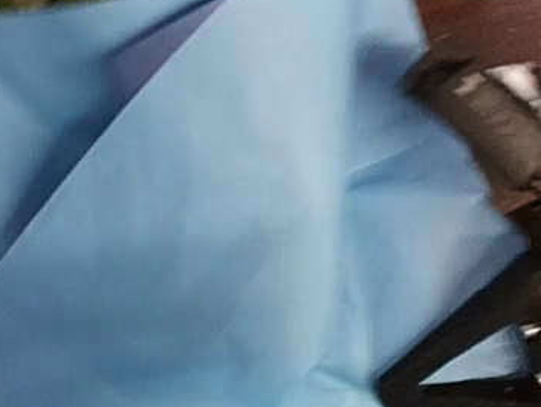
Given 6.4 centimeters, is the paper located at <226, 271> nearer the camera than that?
No

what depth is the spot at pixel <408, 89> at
15.1 centimeters

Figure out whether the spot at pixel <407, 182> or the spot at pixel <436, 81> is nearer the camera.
The spot at pixel <436, 81>

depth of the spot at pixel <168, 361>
16.5 centimeters

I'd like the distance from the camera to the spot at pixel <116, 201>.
14.8 centimeters

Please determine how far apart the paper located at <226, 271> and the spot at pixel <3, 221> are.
8.5 centimeters

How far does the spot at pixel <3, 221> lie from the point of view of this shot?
16.8 centimeters

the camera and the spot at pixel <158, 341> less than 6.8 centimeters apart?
No

